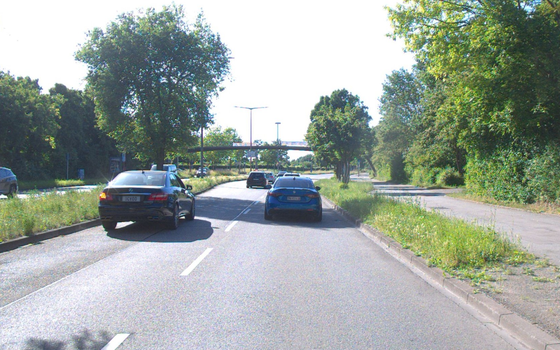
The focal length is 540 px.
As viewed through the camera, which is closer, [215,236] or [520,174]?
[215,236]

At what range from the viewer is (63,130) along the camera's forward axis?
67.8m

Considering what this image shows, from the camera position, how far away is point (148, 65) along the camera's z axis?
93.0 ft

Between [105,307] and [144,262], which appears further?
[144,262]

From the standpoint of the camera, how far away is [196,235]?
43.5ft

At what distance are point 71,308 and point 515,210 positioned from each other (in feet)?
54.3

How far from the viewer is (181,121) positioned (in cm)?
2930

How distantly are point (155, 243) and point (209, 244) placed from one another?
1174mm

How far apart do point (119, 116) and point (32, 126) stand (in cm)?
3125

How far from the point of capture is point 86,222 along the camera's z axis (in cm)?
1493

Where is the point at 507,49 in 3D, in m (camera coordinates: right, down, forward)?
(7.19, -3.78, 16.96)

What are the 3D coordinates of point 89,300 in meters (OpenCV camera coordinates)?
(-2.29, 1.43, 6.62)

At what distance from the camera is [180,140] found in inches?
1197

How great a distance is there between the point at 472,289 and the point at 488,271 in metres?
1.28

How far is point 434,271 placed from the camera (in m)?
8.37

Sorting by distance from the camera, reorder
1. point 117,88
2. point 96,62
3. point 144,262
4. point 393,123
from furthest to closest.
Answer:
1. point 393,123
2. point 96,62
3. point 117,88
4. point 144,262

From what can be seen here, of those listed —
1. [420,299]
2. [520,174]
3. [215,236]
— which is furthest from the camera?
[520,174]

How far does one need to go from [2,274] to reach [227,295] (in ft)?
11.6

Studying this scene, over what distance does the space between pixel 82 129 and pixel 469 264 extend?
67900mm

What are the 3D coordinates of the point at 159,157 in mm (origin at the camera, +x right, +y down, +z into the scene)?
(-6753, -948, 30756)

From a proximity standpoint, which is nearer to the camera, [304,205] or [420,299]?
[420,299]

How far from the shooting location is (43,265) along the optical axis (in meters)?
8.73

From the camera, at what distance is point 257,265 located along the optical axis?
364 inches
